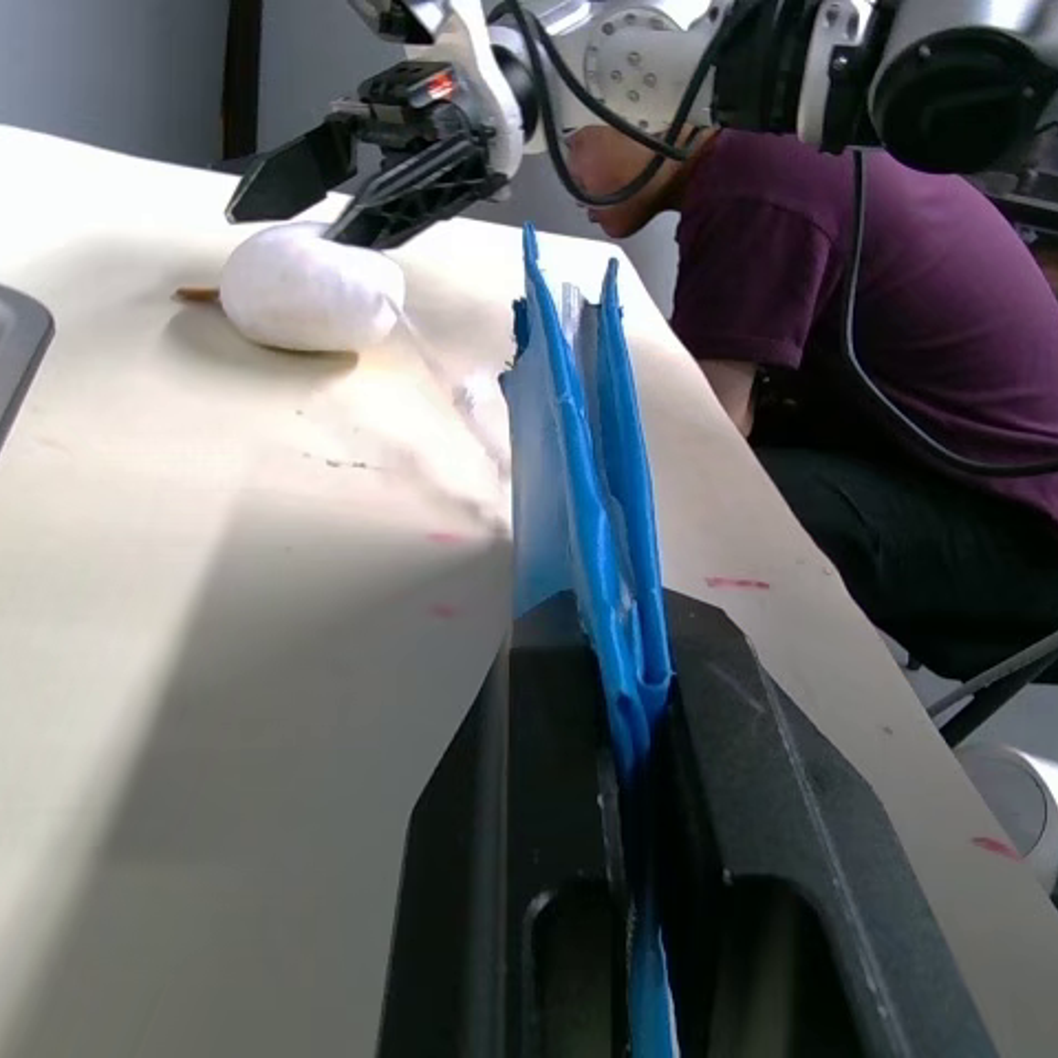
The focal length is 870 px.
> What's the minimum gripper opening that fits around the white puff?
a. 4cm
b. 7cm
b. 7cm
> In three-dimensional space, how far apart are the purple shirt located at x=966, y=340 and the white puff located at x=305, y=292?
a. 142cm
b. 41cm
c. 77cm
c. 77cm
